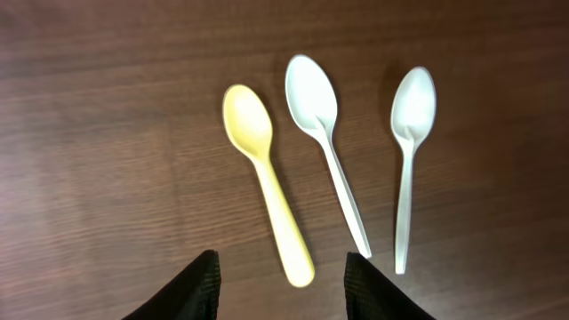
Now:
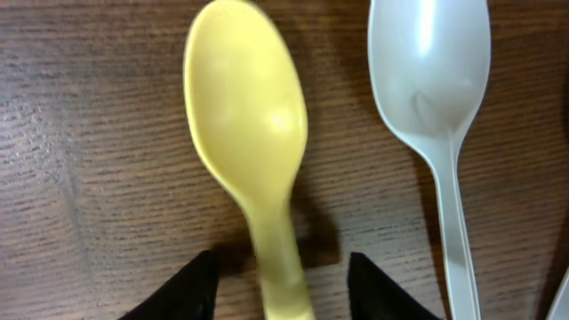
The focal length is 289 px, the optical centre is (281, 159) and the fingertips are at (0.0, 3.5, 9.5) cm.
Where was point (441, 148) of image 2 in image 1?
[322, 134]
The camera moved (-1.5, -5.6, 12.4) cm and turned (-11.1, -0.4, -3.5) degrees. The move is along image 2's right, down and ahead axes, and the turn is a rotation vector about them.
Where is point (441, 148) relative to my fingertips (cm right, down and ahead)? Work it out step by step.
Match in image 1: (322, 134)
Lens distortion: small
With the camera's turn undone = (322, 134) rotated by (11.1, 0.4, 3.5) degrees = (329, 79)
Shift in x = 329 - 441 = -112 px
Pixels from centre = 329 - 281 = 48 px
Depth = (focal length * move right - pixels from centre * move ahead) / shift = (289 * (-1.5) - 48 * 12.4) / (-112) = (-433.5 - 595.2) / (-112) = -1028.7 / (-112) = 9.2 cm
Right of the camera = (x - centre x) * depth / focal length = (441 - 281) * 9.2 / 289 = 5.1 cm
Down from the camera = (y - centre y) * depth / focal length = (148 - 159) * 9.2 / 289 = -0.4 cm
From the fingertips = (right, down, depth) - fingertips = (5.1, -0.4, 9.2) - (0.0, 3.5, 9.5) = (5.1, -3.9, -0.3) cm
Would closing now pinch that exact spot? no
